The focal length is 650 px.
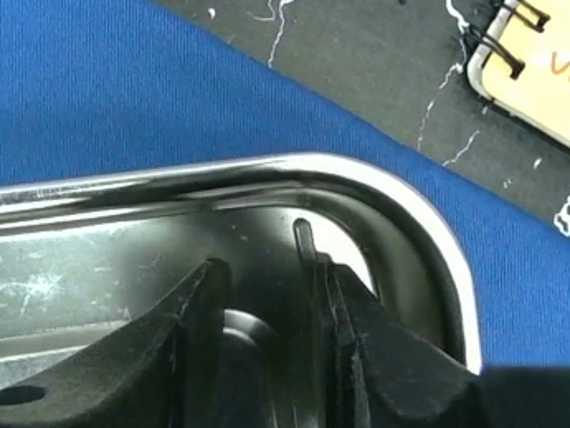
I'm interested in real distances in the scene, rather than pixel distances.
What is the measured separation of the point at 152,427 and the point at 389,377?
0.094ft

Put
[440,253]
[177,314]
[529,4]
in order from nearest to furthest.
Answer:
[177,314]
[440,253]
[529,4]

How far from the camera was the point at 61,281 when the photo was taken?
0.495 feet

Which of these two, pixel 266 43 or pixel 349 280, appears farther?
pixel 266 43

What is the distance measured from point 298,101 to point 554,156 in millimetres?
68

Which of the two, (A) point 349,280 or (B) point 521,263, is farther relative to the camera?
(B) point 521,263

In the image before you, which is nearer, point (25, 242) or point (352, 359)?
point (352, 359)

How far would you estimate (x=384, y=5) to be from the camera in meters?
0.16

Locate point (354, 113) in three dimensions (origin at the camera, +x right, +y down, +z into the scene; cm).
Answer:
(1.7, -2.5, 15.9)

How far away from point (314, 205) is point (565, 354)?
0.241ft

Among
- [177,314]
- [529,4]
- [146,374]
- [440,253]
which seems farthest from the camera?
[529,4]

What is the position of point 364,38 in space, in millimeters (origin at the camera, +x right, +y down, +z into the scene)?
(20, -43, 159)

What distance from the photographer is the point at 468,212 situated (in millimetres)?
154

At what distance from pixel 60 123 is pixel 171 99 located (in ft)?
0.08

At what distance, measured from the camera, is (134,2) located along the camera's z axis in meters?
0.15

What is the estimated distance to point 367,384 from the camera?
7.6cm

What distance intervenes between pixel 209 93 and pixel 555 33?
0.271 feet

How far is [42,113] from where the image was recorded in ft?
0.48

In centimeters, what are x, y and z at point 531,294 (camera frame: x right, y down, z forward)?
(6.0, 2.0, 15.6)

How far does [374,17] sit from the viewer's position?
15.9 cm

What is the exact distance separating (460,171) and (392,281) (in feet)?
0.13

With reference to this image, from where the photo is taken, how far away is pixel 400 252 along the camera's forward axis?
135 mm

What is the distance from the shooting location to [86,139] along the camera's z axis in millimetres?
149
